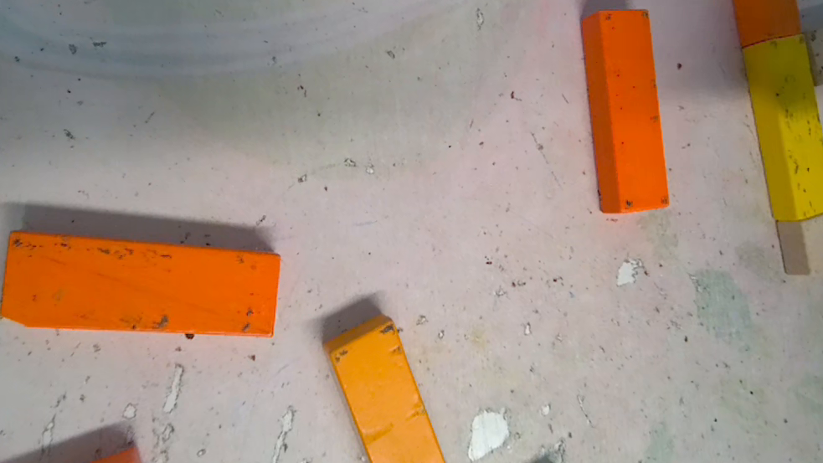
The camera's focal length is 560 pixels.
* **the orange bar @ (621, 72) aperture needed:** 32 mm.
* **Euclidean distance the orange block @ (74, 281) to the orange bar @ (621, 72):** 239 mm.
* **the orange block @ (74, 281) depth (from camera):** 188 mm.
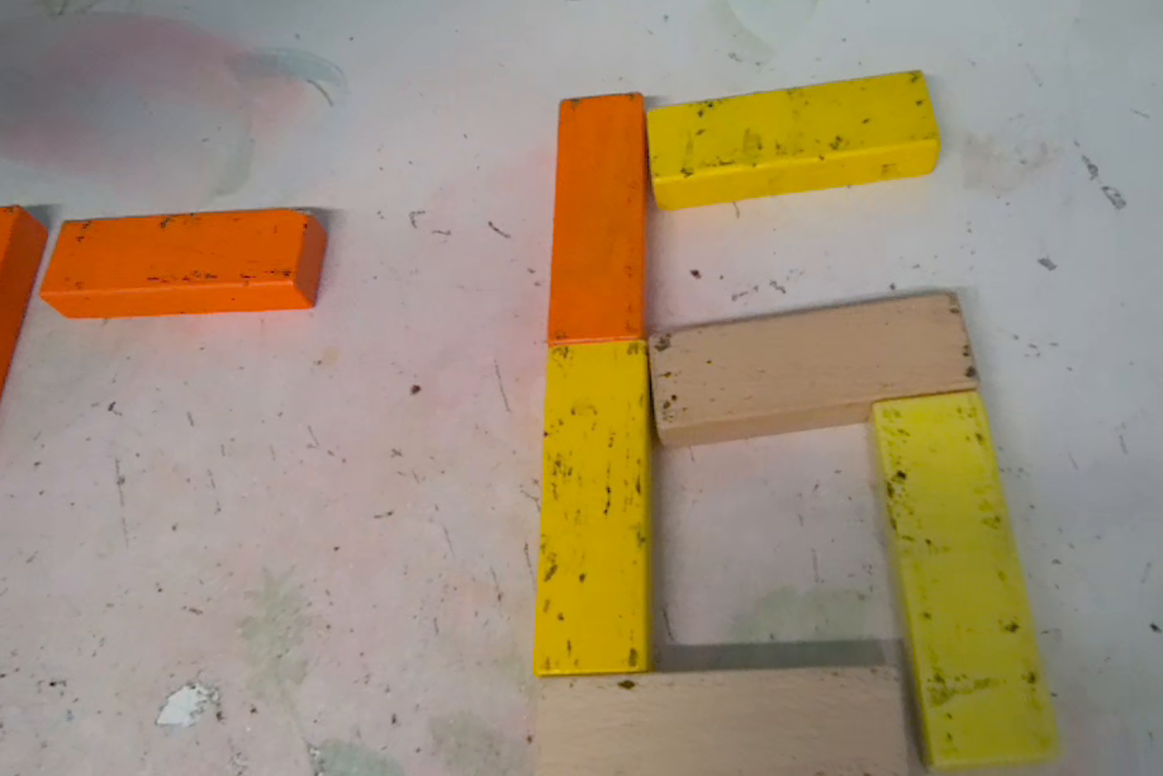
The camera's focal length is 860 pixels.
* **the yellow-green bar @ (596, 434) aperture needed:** 29 mm.
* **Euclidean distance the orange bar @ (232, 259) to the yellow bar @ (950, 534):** 236 mm.
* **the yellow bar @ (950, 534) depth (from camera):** 220 mm.
